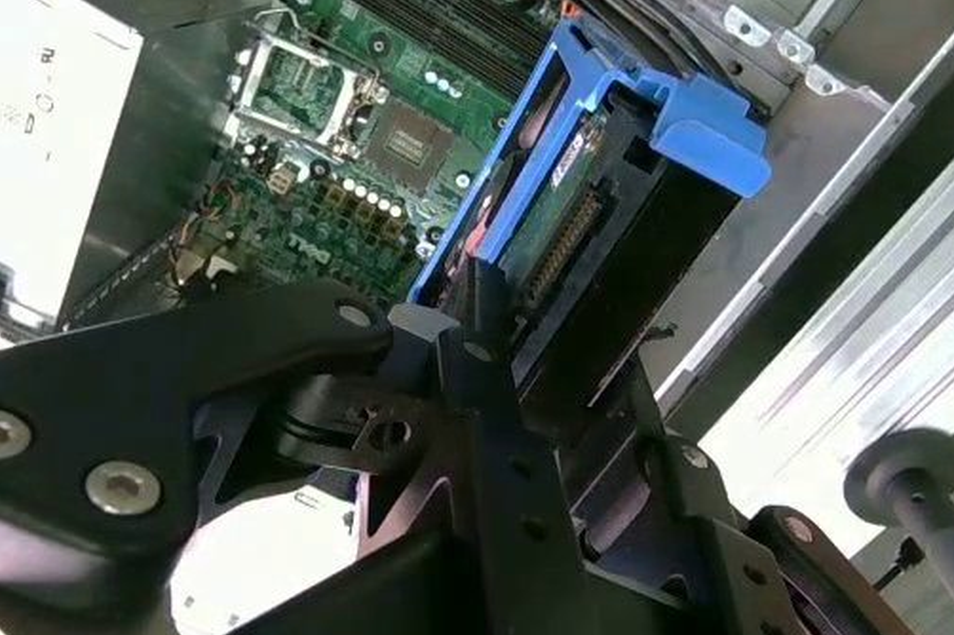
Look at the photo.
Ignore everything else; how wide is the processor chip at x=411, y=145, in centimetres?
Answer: 4.0
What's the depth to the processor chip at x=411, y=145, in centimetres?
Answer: 41.1
